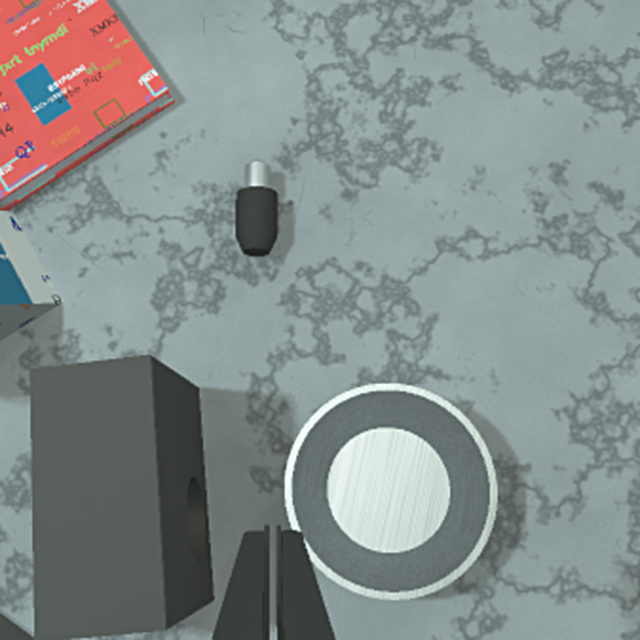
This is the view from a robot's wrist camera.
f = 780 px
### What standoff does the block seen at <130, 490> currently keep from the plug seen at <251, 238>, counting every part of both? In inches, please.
2.3 inches

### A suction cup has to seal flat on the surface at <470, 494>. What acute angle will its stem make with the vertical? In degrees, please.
63 deg

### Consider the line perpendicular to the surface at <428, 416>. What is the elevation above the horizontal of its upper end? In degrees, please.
27 deg

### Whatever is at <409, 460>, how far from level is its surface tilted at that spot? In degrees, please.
0 deg

